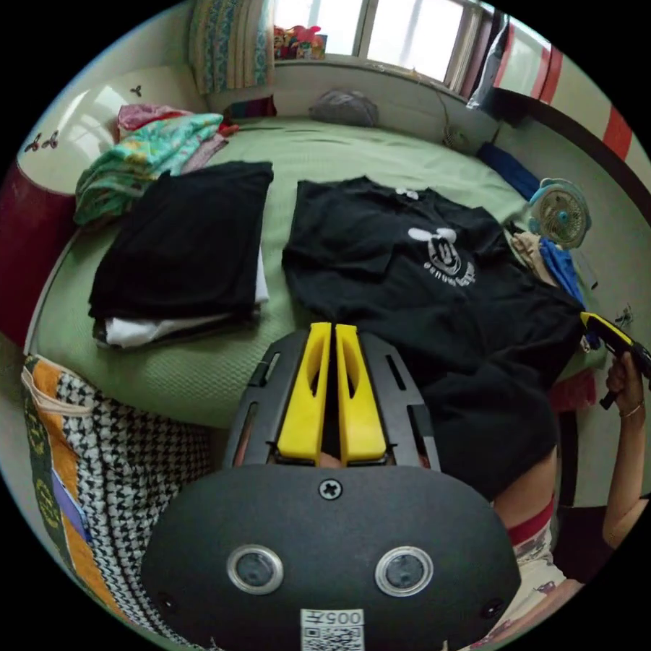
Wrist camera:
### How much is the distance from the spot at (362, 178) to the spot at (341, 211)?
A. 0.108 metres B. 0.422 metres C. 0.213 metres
C. 0.213 metres

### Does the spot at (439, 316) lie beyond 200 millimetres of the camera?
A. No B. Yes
B. Yes

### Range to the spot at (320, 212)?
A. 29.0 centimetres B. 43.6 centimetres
B. 43.6 centimetres

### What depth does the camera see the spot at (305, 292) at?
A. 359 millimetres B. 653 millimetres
A. 359 millimetres

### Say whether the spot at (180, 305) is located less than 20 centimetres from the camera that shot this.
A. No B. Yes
A. No

